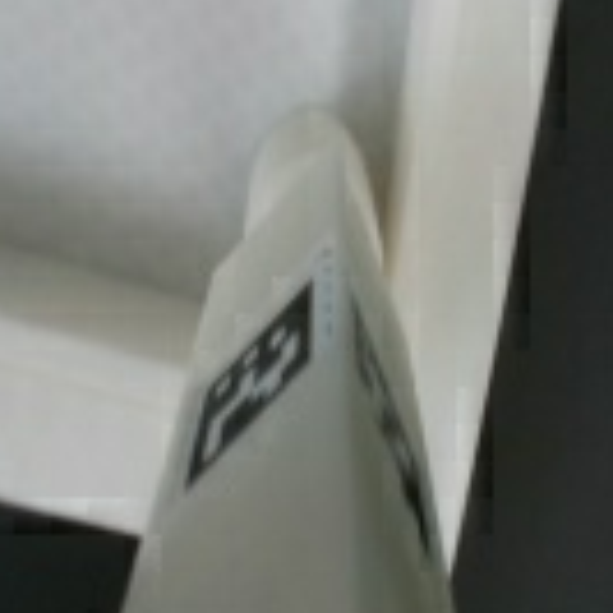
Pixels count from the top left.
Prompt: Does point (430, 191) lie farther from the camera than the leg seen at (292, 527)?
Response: Yes

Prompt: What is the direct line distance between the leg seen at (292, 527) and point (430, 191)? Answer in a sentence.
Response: I'd say 10.5 cm.

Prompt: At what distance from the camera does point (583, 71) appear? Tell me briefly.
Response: Maybe 18.9 cm.

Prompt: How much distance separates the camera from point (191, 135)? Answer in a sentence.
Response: Its depth is about 19.0 cm.

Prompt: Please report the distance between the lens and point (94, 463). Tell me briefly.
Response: 17.9 cm from the camera.

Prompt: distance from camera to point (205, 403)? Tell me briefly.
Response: About 9.5 cm.

